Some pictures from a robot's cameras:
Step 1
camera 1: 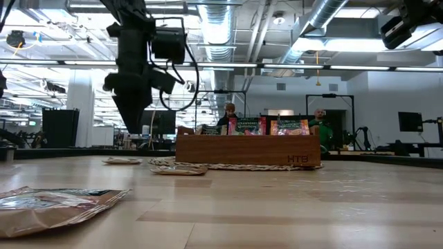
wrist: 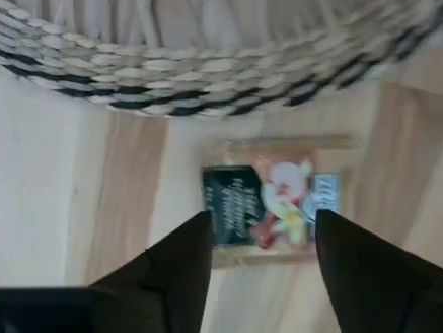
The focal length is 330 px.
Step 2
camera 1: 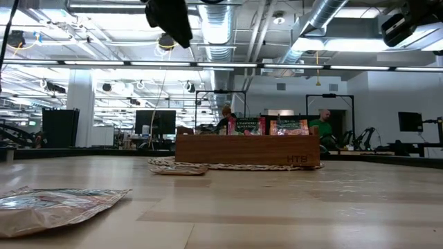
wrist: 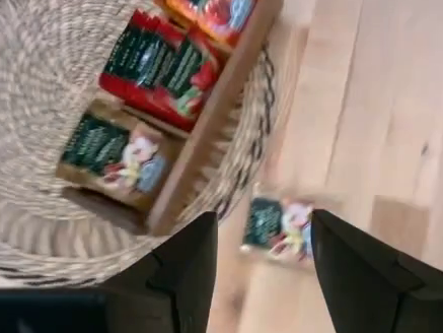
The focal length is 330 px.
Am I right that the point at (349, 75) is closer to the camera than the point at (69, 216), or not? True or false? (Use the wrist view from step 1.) true
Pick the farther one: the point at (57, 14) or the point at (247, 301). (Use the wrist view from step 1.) the point at (247, 301)
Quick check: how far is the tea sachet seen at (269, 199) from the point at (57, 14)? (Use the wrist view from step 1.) about 12.5cm
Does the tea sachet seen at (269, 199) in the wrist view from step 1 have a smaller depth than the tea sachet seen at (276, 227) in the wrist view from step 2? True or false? true
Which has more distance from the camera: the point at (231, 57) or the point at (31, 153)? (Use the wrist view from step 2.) the point at (31, 153)
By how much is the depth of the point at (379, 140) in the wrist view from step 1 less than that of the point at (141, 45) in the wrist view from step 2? 9.7cm
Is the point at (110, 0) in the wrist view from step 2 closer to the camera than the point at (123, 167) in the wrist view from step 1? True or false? false
